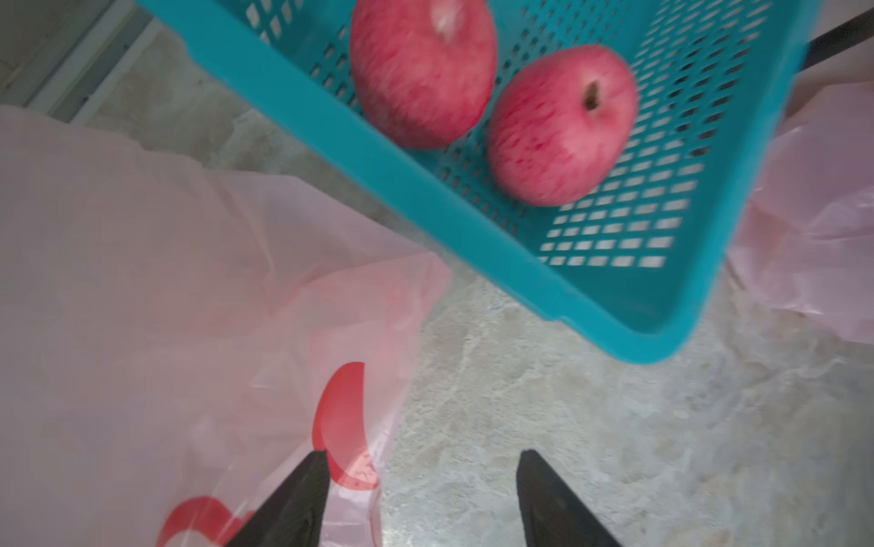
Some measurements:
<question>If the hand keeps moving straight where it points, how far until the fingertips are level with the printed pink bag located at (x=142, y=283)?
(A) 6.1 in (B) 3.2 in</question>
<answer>B</answer>
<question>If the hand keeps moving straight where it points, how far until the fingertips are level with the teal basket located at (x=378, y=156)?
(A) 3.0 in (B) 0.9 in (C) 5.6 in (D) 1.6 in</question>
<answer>D</answer>
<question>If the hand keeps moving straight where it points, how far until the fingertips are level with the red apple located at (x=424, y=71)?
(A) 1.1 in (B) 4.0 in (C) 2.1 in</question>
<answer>B</answer>
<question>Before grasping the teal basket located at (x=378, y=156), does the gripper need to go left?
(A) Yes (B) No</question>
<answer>A</answer>
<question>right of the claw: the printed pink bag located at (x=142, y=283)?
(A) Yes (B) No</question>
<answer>B</answer>
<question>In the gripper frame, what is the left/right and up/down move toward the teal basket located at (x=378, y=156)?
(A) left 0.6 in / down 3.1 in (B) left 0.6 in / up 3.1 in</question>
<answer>B</answer>
